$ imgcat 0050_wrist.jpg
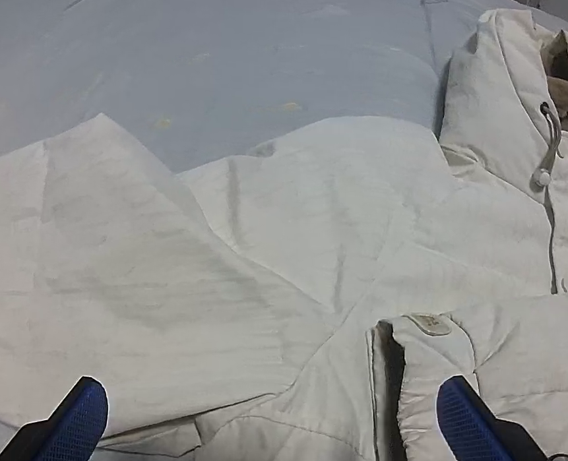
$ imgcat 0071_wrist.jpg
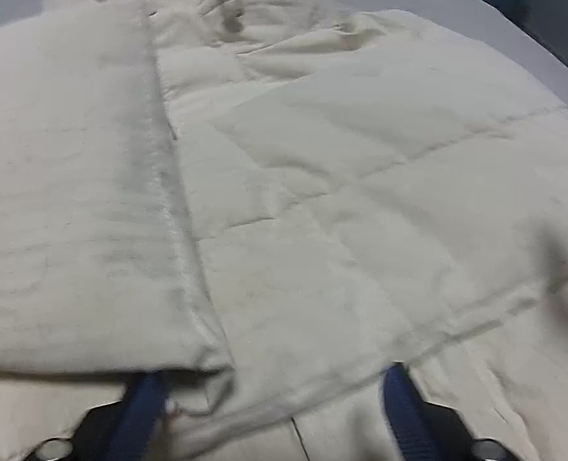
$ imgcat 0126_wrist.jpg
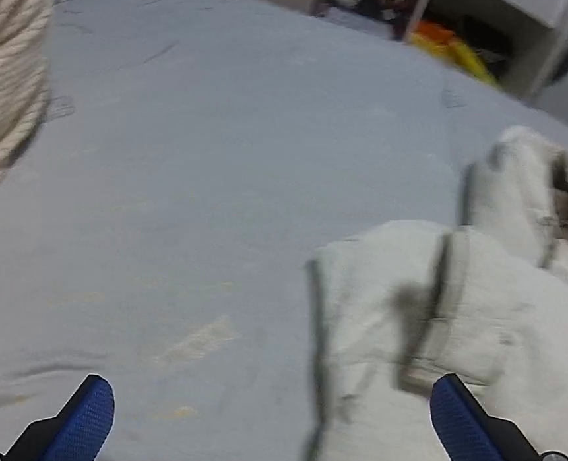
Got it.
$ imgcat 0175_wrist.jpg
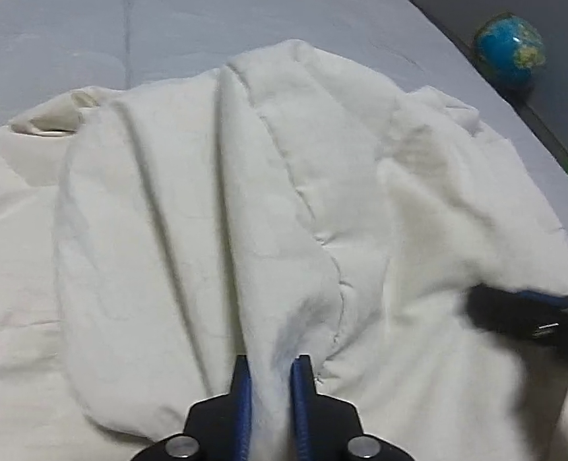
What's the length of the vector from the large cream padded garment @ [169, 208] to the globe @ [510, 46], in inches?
59.0
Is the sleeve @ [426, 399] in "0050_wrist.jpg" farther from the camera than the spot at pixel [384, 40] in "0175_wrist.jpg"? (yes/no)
No
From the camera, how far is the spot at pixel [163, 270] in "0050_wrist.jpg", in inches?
8.0
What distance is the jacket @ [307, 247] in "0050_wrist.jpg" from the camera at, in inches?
9.5
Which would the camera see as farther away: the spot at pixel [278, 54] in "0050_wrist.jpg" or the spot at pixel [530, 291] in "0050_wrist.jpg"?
spot at pixel [278, 54] in "0050_wrist.jpg"
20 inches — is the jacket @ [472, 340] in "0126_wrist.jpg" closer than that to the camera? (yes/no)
Yes
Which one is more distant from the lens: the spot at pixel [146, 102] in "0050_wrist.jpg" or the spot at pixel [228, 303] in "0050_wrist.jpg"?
spot at pixel [146, 102] in "0050_wrist.jpg"
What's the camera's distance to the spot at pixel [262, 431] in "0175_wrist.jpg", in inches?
4.1
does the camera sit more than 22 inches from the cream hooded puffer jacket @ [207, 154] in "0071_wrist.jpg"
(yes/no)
No
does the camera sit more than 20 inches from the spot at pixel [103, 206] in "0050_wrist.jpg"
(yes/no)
No
